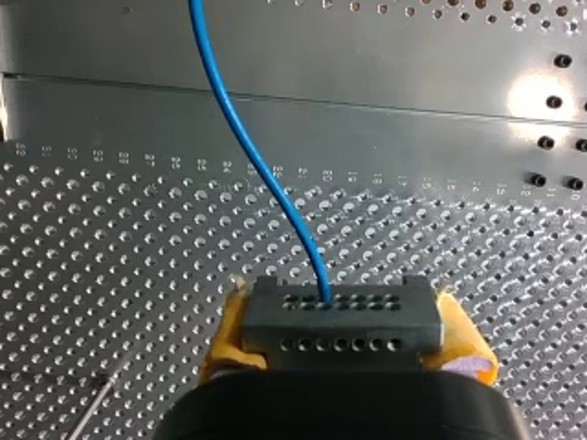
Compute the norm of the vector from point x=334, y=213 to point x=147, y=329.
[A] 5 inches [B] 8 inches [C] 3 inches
[B]
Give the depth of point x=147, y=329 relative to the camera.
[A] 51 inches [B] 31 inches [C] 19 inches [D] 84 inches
[C]
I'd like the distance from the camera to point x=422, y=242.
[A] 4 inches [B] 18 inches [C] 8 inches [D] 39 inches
[B]
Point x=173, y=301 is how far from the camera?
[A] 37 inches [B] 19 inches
[B]
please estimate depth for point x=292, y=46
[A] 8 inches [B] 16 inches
[B]
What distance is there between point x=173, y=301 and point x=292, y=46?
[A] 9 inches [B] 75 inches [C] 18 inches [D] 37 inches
[A]
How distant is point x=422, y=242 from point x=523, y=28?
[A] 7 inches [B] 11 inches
[A]
